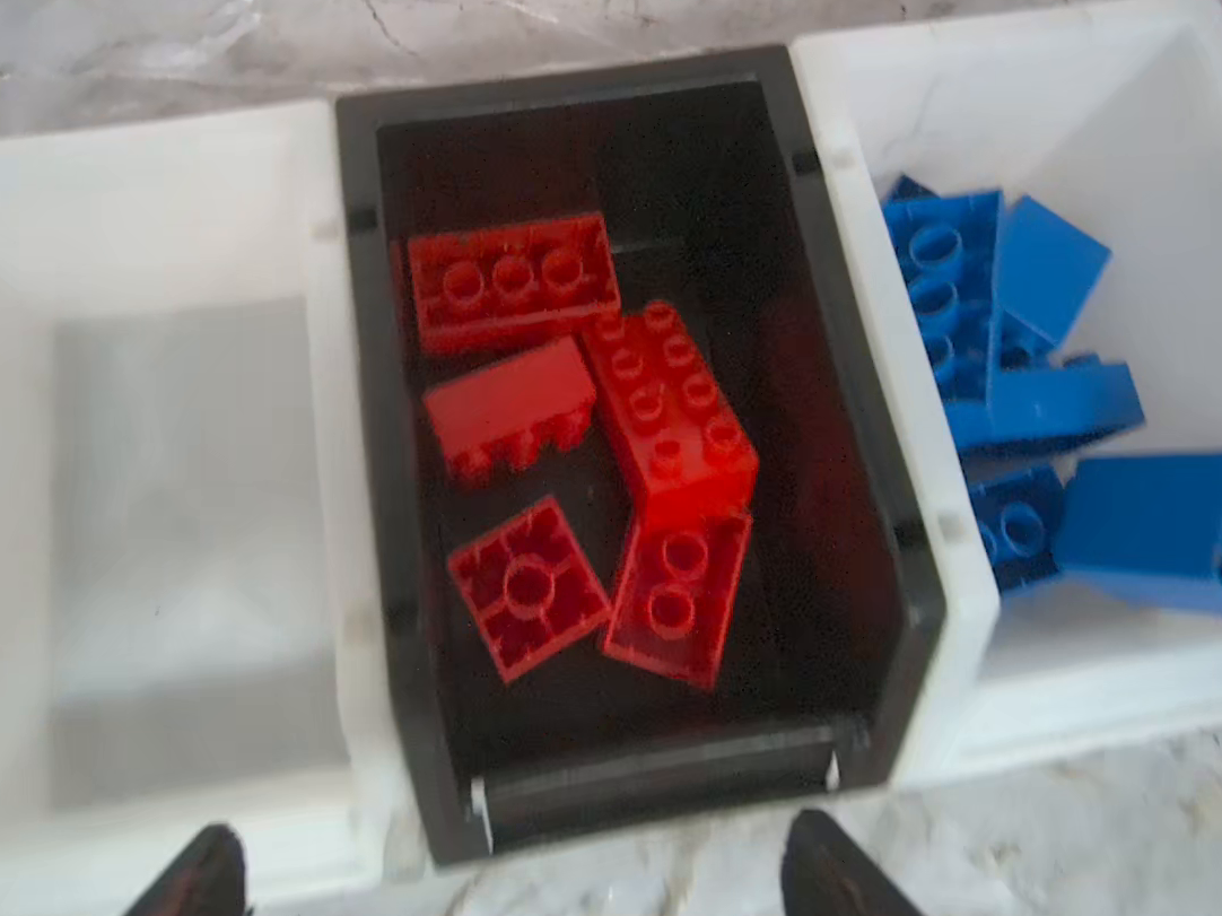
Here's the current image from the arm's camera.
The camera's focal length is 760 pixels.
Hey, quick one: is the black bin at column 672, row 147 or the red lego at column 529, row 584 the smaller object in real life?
red lego
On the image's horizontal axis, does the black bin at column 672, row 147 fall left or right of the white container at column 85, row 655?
right
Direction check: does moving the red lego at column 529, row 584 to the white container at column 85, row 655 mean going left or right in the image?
left
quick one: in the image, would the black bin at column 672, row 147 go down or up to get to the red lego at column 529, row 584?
down
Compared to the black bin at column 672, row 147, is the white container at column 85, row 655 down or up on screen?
down
